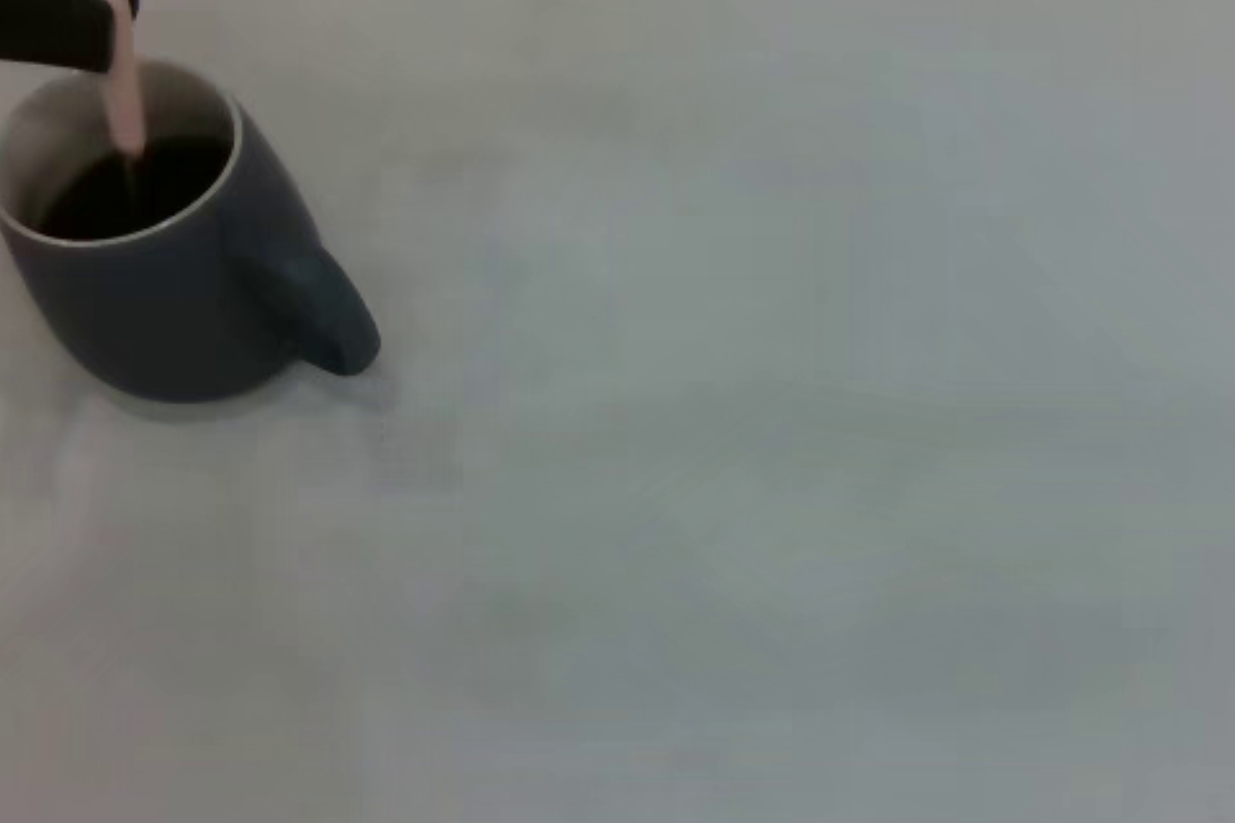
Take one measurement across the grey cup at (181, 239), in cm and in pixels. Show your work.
Actual span ≈ 9.8 cm
Opposite edges: (45, 320), (289, 177)
Span in pixels = √((289 - 45)² + (320 - 177)²) = 283 px
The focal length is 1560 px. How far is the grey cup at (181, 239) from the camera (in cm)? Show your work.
Distance from the camera = focal length · actual span / span in pixels = 1560 · 9.8 / 283 = 54.0 cm
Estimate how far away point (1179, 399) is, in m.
0.577
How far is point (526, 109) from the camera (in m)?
0.641
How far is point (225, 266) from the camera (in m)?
0.515
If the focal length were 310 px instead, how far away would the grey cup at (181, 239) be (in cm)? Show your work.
Distance from the camera = focal length · actual span / span in pixels = 310 · 9.8 / 283 = 10.7 cm
